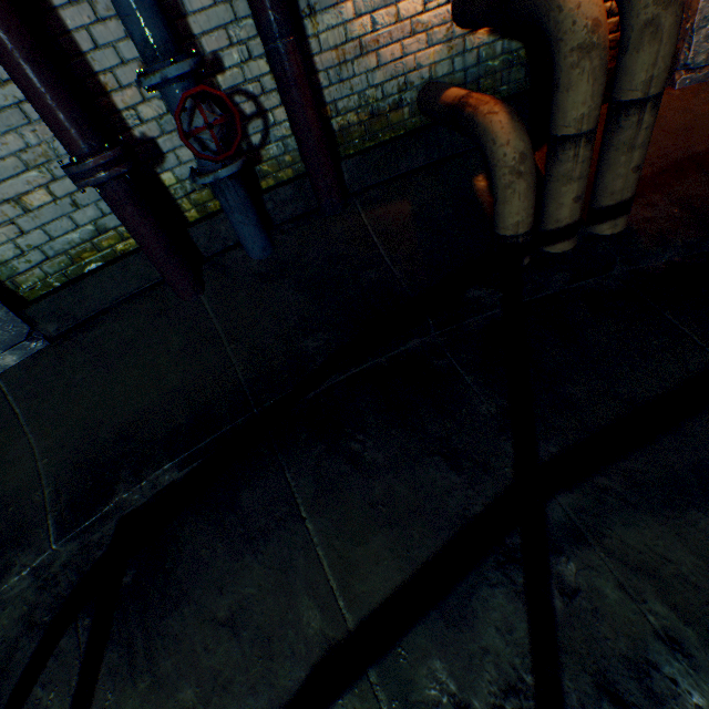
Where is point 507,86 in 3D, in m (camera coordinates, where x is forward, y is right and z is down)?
(2.64, 1.14, -1.99)

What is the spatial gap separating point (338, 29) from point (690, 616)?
328cm

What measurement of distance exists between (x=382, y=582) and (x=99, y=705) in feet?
3.68

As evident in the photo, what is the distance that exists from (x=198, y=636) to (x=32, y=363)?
6.77ft

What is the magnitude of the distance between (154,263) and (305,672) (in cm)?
232

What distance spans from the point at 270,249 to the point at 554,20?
1.97 metres

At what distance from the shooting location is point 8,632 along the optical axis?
1.57 metres

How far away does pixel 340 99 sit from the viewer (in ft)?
8.18

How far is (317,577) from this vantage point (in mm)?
1390

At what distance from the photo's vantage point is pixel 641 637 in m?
1.05

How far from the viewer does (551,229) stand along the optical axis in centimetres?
210

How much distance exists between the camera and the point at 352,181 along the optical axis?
2764mm

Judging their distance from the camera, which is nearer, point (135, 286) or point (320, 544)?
point (320, 544)

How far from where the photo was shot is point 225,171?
7.02 feet

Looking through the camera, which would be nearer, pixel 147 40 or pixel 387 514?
pixel 387 514

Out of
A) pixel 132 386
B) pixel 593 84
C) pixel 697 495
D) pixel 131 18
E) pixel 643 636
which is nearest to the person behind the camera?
pixel 643 636

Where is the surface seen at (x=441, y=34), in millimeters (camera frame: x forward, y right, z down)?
(2383, 585, -2148)

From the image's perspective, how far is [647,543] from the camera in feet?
3.91

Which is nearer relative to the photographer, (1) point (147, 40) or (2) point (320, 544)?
(2) point (320, 544)

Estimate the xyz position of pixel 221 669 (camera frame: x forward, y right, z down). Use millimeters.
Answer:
(1268, -477, 1127)

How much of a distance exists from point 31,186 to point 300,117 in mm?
1665

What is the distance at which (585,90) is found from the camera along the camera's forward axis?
1600 millimetres

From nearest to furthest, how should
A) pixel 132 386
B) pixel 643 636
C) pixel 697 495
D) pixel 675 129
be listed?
1. pixel 643 636
2. pixel 697 495
3. pixel 132 386
4. pixel 675 129
